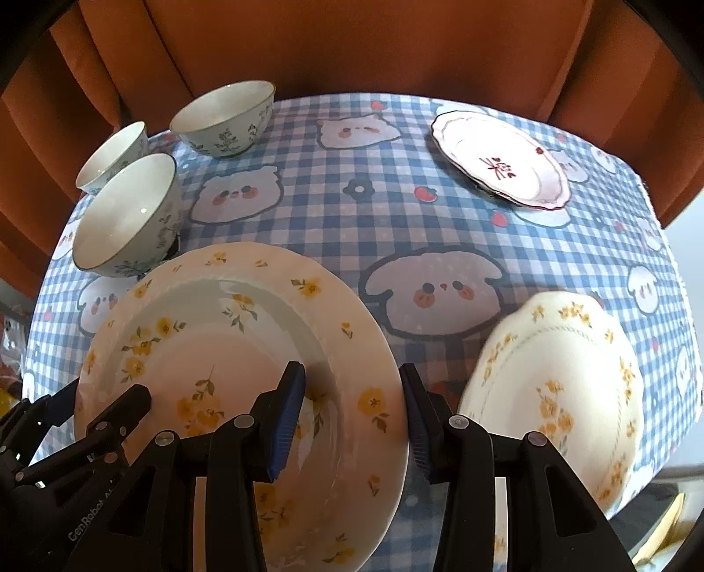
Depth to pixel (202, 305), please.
5.6 inches
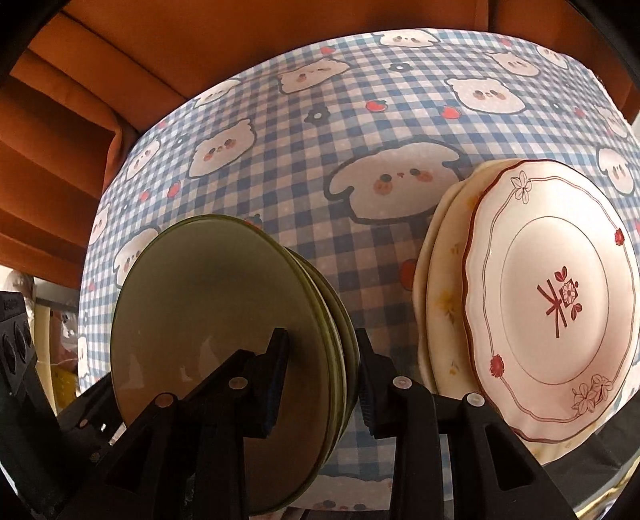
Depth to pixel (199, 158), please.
10.7 inches
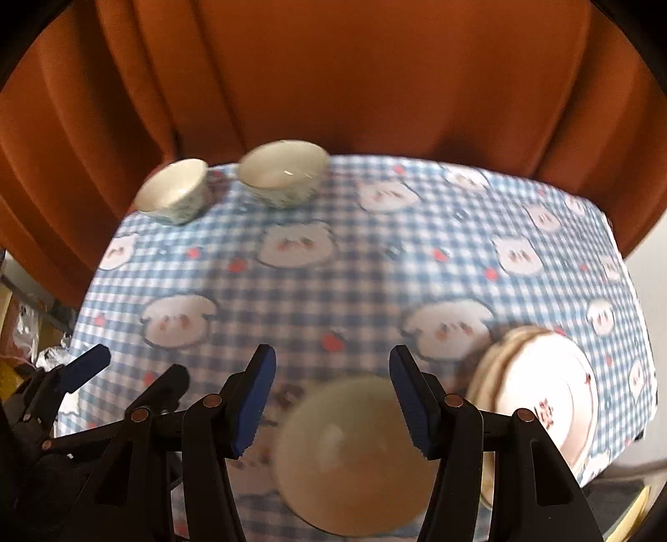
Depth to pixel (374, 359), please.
10.1 inches
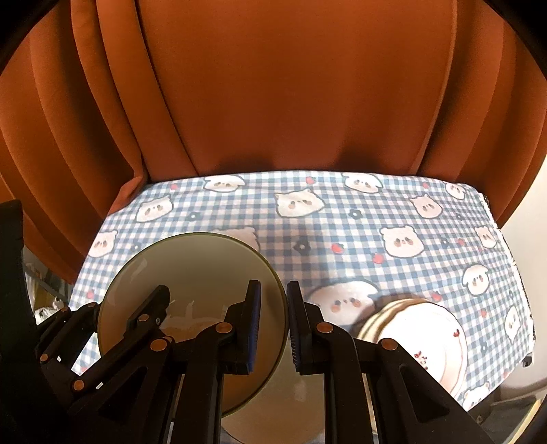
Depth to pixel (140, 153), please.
15.8 inches
